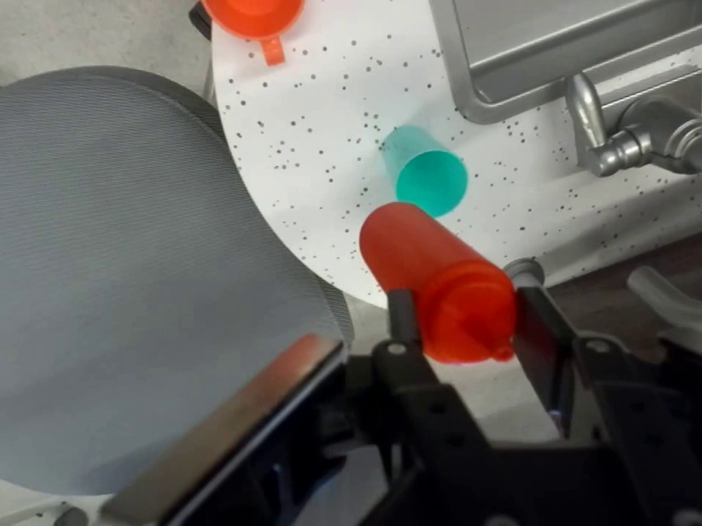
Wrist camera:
[request] How much extra distance from the camera does pixel column 573, row 179 have compared with the red sauce bottle near column 417, row 245?
[reply] 22.9cm.
[request] Camera distance of pixel column 279, row 318?
[reply] 56.6cm.
[request] Find the distance between pixel column 202, row 128 and the camera.
[reply] 45.9cm.
[request] Quick check: how far is the red sauce bottle near column 417, row 245 from pixel column 196, row 187?
[reply] 34.4cm.
[request] Tell me the distance from the viewpoint to pixel column 102, row 98.
[reply] 44.7cm.
